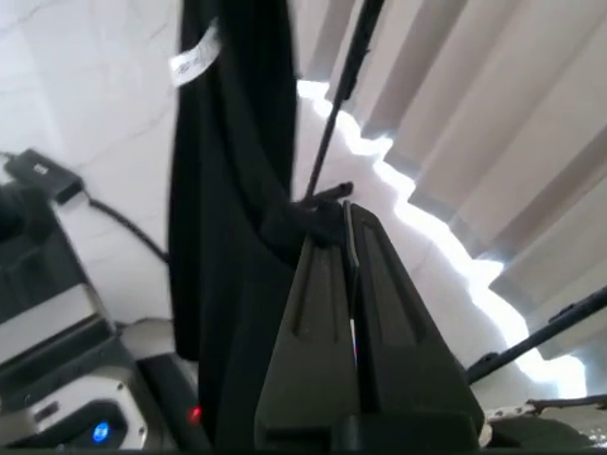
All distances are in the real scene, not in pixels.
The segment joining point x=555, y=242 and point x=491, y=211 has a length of 21.5 cm.
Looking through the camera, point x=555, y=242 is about 110.0 cm away.
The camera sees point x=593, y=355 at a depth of 113.1 cm.
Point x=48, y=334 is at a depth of 51.6 cm.
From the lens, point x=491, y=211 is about 126.6 cm away.
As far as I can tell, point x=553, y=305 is 116.2 cm from the camera.
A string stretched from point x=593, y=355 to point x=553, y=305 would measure 17.3 cm.
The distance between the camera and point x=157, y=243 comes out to 118.5 cm.
